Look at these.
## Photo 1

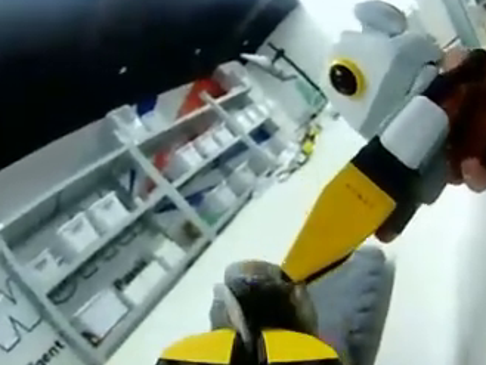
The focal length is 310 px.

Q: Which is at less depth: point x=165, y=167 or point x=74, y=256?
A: point x=74, y=256
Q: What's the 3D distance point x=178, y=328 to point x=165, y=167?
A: 2.82 m
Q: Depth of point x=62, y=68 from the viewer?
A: 2.48 m
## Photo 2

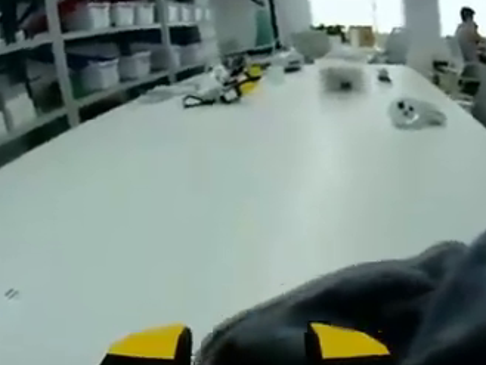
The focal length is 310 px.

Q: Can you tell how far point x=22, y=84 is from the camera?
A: 1.96 m
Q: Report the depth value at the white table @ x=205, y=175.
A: 0.45 m
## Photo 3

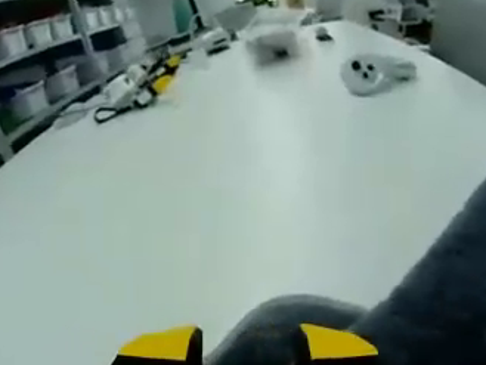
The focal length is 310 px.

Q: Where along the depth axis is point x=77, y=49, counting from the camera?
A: 3.12 m
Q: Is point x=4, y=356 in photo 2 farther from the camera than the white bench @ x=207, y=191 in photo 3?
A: no
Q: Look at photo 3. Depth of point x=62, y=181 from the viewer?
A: 0.46 m
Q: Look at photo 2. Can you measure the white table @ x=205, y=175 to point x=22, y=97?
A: 2.24 m
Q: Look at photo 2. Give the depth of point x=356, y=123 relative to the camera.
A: 0.59 m
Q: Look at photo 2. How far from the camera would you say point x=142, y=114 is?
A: 0.95 m
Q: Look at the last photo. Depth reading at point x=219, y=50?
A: 1.22 m
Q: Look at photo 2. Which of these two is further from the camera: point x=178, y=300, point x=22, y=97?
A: point x=22, y=97
